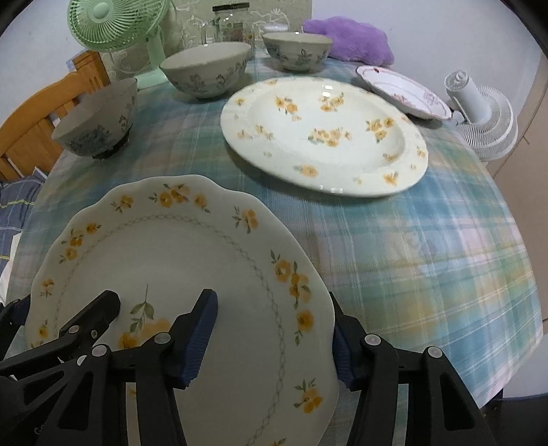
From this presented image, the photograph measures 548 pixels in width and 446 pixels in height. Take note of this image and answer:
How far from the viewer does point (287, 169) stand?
15.1 cm

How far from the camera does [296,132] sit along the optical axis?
0.22 m

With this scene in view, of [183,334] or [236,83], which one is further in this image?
[236,83]

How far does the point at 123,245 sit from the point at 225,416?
0.430 ft

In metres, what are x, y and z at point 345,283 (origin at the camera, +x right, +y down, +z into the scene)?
(0.049, 0.041, 0.143)

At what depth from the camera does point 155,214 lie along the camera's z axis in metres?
0.14

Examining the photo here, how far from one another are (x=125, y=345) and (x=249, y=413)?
0.09 meters

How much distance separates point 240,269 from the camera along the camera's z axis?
0.405ft

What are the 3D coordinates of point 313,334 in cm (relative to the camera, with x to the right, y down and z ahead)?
(1.8, 4.9, 8.9)

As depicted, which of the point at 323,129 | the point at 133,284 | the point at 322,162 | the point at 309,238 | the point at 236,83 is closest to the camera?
the point at 133,284

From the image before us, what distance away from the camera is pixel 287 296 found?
0.345ft

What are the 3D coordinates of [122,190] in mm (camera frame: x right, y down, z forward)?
(-110, -26, 135)

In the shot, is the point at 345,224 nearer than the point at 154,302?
No

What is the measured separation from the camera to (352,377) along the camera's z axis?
0.199ft

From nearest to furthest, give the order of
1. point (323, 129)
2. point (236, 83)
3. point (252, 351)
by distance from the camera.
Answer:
point (252, 351) < point (323, 129) < point (236, 83)

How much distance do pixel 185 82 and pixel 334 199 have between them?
0.23 meters

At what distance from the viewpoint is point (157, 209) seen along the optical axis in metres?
0.14

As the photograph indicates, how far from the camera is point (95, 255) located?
127mm

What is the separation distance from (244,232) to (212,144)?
0.14 metres

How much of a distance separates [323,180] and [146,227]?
0.416 ft

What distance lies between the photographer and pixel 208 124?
0.783 ft

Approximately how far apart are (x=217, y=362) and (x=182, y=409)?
39 millimetres

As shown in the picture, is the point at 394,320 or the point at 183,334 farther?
the point at 394,320
